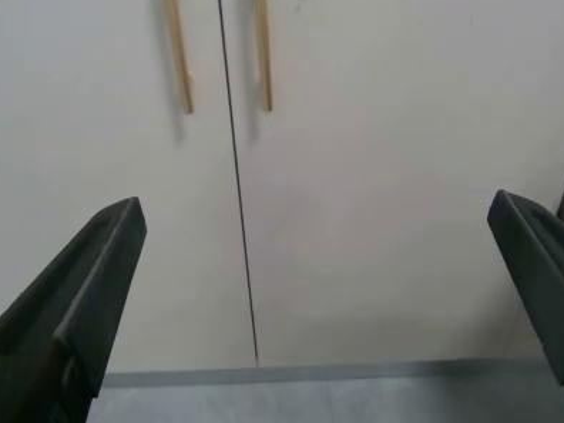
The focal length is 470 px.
The depth of the cabinet doors near (x=402, y=140) exceeds that of point (x=13, y=10) by 8.5 centimetres.
Along the camera's viewing axis, point (x=234, y=49) is 47.2 centimetres out.
The estimated depth of point (x=227, y=96) from the camera is 50.0 centimetres.
The distance between the lens and point (x=455, y=173) is 56.0 centimetres.
Looking at point (x=440, y=371) and point (x=230, y=101), the camera sits closer to point (x=230, y=101).
The straight-line distance between point (x=230, y=101) and point (x=222, y=67) is 3.9 centimetres.
Point (x=222, y=67) sits 48.2 centimetres from the camera.
